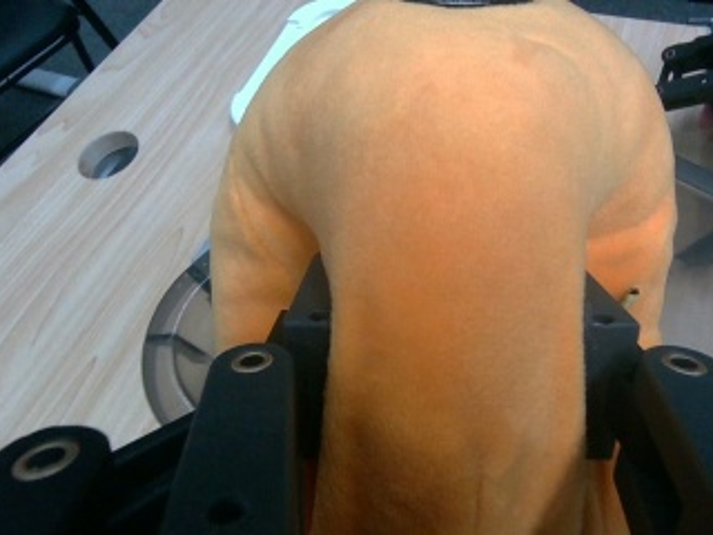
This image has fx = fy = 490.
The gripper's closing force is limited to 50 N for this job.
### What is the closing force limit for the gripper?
The closing force limit is 50 N.

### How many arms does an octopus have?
Eight arms

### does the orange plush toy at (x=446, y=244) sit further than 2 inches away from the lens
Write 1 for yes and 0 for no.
1

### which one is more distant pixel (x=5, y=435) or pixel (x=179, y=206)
pixel (x=179, y=206)

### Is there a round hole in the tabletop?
Yes, there is a round hole in the tabletop on the left.

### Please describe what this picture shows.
A black gripper is around a large, soft orange fabric object above a light wood-grain table, with part of a dark chair visible in the corner.

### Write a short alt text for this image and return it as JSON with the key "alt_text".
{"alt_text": "Soft orange fabric object between the black jaws of a gripper over a wood-grain table"}

